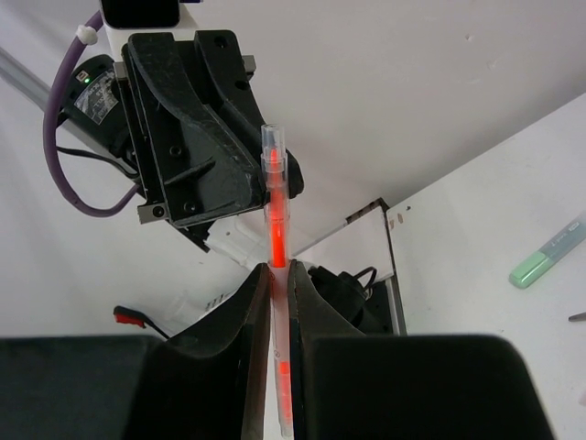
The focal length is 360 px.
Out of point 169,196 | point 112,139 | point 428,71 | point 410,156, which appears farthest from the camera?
point 410,156

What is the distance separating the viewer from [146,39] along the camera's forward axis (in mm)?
180

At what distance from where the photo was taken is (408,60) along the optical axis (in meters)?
0.584

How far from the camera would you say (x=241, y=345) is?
6.8 centimetres

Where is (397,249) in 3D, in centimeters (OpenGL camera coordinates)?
(17.7, -4.7, -62.1)

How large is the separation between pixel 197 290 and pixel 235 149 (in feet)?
3.044

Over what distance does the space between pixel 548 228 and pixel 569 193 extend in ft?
0.184

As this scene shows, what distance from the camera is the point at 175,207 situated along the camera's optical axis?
0.605 feet

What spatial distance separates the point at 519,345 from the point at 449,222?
0.767 ft

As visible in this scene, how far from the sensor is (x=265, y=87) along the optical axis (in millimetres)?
636

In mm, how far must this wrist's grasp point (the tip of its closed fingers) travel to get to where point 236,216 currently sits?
400

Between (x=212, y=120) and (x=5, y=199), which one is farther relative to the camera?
(x=5, y=199)

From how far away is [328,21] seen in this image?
0.563 metres

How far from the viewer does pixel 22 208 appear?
87.8cm

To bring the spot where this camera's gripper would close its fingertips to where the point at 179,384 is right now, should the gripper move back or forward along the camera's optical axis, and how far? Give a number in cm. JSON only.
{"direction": "back", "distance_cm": 11.1}

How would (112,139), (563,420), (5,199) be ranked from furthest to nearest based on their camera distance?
(5,199), (563,420), (112,139)

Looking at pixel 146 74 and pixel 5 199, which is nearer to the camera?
pixel 146 74

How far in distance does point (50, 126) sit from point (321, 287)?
1.058 feet

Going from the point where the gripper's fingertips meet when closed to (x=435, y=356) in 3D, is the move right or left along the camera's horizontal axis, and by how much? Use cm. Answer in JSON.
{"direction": "right", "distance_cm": 1.8}

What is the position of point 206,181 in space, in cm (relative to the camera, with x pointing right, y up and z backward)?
(-4.1, 1.9, -16.9)

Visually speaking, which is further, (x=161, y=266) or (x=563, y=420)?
(x=161, y=266)

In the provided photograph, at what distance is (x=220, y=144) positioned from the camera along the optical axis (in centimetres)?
14.2

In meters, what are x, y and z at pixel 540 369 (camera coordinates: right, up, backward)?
(0.242, -0.145, -0.352)

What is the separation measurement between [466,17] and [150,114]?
0.547m

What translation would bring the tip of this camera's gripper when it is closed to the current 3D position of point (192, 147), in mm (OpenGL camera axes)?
(-44, 55, -25)

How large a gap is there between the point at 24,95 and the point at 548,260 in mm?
919

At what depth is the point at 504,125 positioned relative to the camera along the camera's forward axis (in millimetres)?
625
